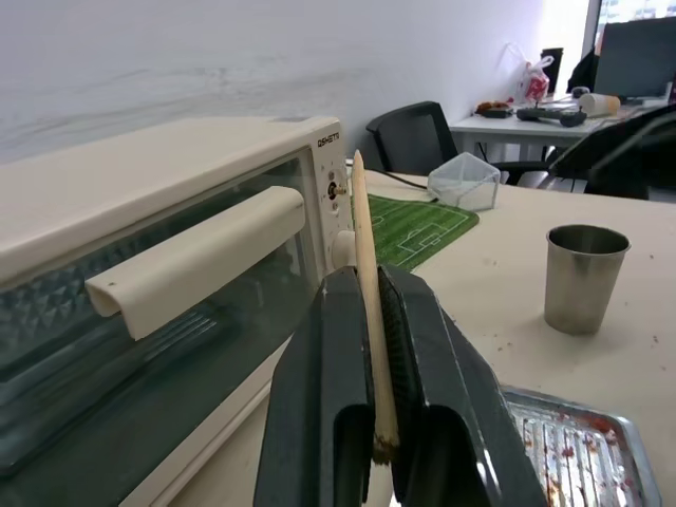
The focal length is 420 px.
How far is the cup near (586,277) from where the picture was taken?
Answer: about 33.3cm
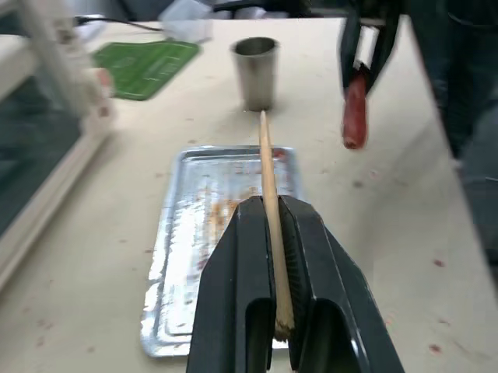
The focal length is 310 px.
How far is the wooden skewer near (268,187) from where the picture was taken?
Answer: about 9.9cm
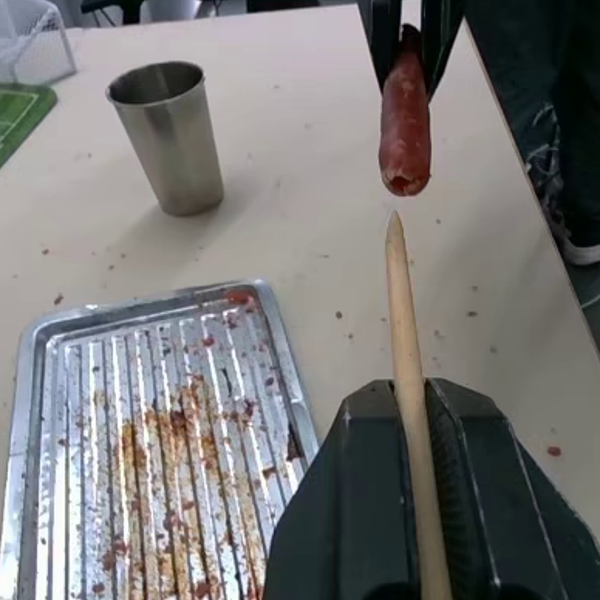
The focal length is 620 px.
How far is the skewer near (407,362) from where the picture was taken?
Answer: about 9.6cm
